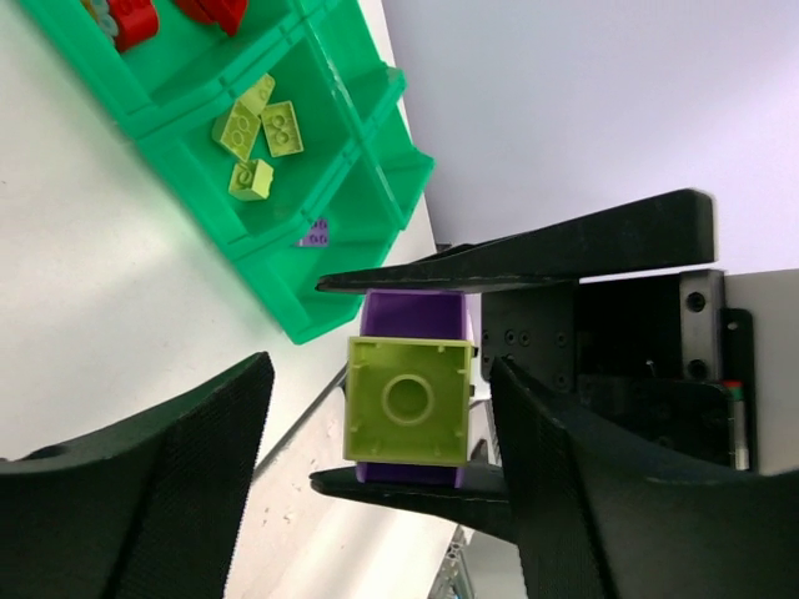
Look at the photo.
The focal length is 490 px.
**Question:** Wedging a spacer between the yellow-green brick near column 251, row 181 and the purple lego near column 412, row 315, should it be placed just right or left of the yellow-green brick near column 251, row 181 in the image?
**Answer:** right

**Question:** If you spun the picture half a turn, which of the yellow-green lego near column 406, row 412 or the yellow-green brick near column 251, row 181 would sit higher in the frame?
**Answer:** the yellow-green lego

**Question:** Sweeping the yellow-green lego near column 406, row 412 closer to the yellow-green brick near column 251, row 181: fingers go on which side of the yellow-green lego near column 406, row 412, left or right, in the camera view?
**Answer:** right

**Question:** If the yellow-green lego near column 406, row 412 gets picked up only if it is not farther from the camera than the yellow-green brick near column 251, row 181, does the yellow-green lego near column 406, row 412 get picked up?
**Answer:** yes

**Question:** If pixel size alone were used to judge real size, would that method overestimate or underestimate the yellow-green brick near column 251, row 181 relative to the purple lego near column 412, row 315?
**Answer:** underestimate

